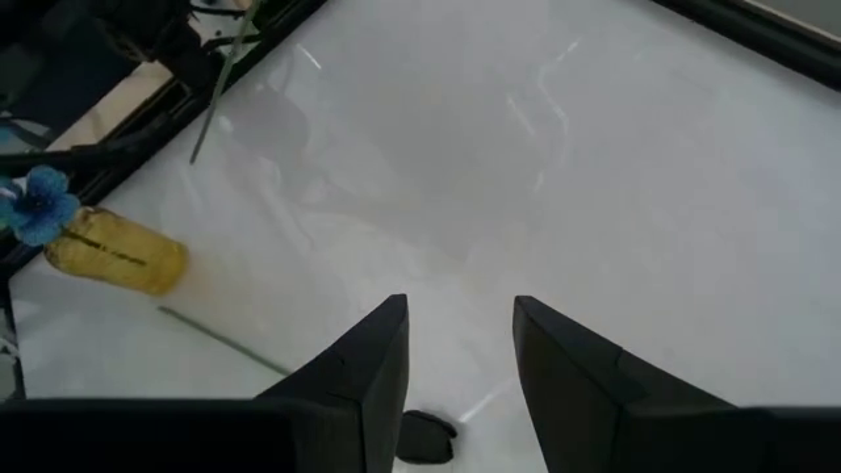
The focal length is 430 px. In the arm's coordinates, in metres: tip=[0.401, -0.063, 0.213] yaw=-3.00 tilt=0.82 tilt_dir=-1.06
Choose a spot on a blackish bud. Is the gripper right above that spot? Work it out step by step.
Blackish bud: at (427, 440)
Where the gripper would land: (551, 374)
Error right in the picture ≈ -0.084 m
Error up in the picture ≈ -0.043 m
Picture right, in the arm's axes = (cos(yaw), sin(yaw)) = (cos(-3.00), sin(-3.00)) = (-0.990, -0.141)
Picture up, in the arm's axes = (-sin(yaw), cos(yaw)) = (0.141, -0.990)
Move = error right * picture right + error up * picture up = -0.084 * (-0.990, -0.141) + (-0.043) * (0.141, -0.990) = (0.077, 0.054) m
Target = tip + move = (0.401, -0.063) + (0.077, 0.054) = (0.478, -0.009) m
Length of the move = sqrt(0.077^2 + 0.054^2) = 0.094 m
Lined up (within 0.02 m)? 0.094 >= 0.02, so no
